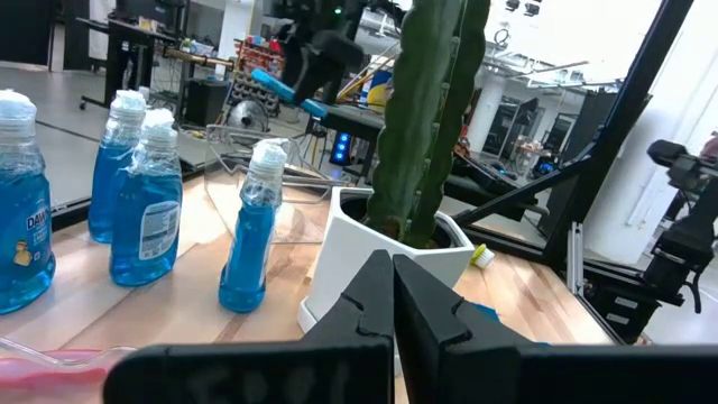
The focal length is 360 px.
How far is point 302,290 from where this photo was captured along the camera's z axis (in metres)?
0.429

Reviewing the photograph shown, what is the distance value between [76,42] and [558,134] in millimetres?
5568

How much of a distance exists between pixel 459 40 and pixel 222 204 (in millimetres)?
446

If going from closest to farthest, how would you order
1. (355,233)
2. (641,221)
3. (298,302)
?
1. (355,233)
2. (298,302)
3. (641,221)

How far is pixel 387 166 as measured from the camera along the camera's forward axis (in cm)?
30.4

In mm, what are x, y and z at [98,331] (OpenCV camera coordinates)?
(-223, 106, 303)

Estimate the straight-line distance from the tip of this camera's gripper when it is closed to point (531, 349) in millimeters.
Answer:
74

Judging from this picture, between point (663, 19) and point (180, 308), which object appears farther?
point (663, 19)

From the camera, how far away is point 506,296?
608 mm

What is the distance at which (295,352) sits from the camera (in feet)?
0.117

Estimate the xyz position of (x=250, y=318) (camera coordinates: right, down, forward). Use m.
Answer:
(-0.112, 0.113, 0.364)

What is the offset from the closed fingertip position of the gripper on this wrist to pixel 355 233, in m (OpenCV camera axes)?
(-0.015, 0.002, 0.160)

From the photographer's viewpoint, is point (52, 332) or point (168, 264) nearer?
point (52, 332)

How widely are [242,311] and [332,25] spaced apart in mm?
363

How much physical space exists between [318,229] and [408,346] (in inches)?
20.06

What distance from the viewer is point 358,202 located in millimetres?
335

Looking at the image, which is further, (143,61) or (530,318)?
(143,61)

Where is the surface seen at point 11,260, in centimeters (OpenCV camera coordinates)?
(-27.4, 4.3, 28.1)

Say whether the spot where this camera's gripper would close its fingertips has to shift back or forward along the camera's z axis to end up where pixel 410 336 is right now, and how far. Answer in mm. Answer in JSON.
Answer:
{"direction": "back", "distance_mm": 29}

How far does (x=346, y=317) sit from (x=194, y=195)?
579mm

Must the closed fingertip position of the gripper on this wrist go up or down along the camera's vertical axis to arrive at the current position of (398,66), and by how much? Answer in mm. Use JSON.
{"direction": "up", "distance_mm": 126}

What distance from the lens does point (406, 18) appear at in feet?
0.876

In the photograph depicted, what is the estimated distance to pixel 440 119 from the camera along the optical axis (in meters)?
0.279

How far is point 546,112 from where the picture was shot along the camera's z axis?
166.23 inches

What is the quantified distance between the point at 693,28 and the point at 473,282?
3801mm

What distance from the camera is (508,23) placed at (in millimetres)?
4291

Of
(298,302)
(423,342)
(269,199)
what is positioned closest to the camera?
(423,342)
